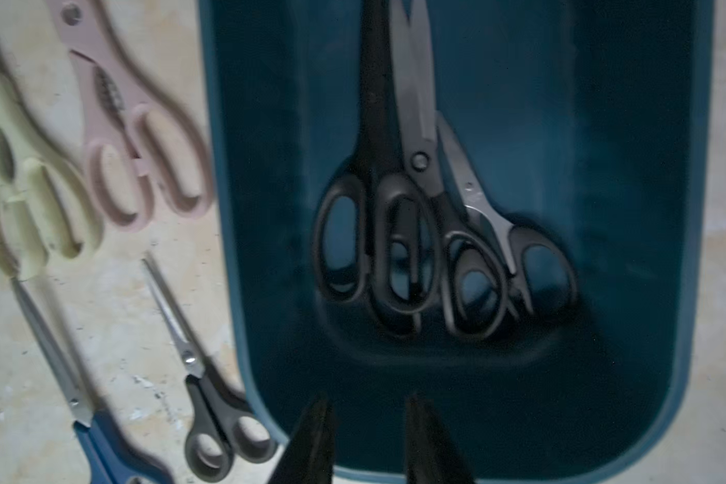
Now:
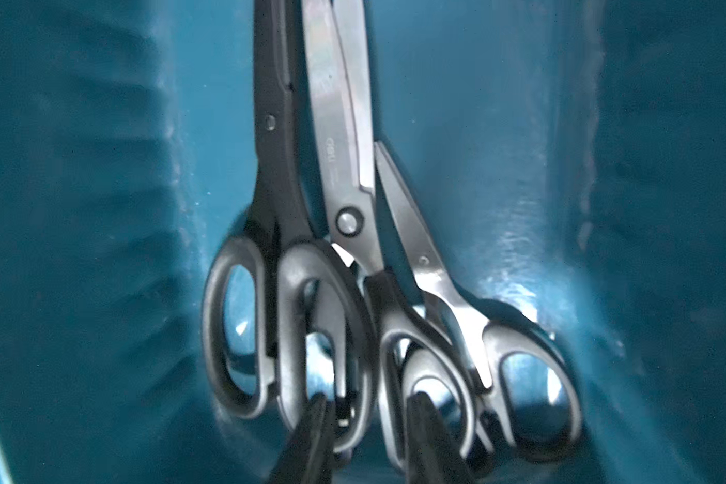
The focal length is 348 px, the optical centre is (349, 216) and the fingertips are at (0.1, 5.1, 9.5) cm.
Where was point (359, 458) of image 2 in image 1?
[422, 340]
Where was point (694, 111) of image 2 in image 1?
[626, 80]
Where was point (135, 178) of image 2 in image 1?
[280, 136]
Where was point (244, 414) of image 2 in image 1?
[343, 301]
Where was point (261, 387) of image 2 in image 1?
[359, 278]
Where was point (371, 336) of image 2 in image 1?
[436, 235]
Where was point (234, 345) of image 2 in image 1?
[326, 264]
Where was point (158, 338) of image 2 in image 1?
[281, 250]
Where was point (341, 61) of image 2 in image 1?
[414, 61]
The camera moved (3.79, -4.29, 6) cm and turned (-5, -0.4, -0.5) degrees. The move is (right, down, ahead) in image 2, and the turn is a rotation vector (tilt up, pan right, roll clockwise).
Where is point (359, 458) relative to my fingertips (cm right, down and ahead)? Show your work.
Same point in image 1: (422, 340)
Lens distortion: small
Corrected for the turn = (422, 340) rotated by (5, 0.4, 0.5) degrees = (422, 307)
Parallax in y = 307 - 458 = -151 px
Pixels from centre = 307 - 216 = 91 px
Depth = (focal length · move down - pixels from centre · move ahead) / parallax = (348 · (-4.29) - 91 · 6) / (-151) = (-1492.92 - 546) / (-151) = -2038.92 / (-151) = 13.5 cm
Right of the camera ≈ 0.4 cm
Down from the camera ≈ 8.8 cm
From the fingertips = (right, down, depth) - fingertips = (0.4, 8.8, 13.5) - (0.1, 5.1, 9.5) = (0.3, 3.7, 4.0) cm
Between the fingers? no
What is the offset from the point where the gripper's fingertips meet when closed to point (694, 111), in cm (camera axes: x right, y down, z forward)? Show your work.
Same point in image 1: (626, 80)
Lens distortion: small, but non-square pixels can throw off triangulation
Estimated depth ≈ 8.0 cm
Right of the camera ≈ 7.9 cm
Down from the camera ≈ -2.2 cm
From the fingertips = (right, down, depth) - fingertips = (7.9, -2.2, 8.0) - (0.1, 5.1, 9.5) = (7.8, -7.3, -1.5) cm
Between the fingers? no
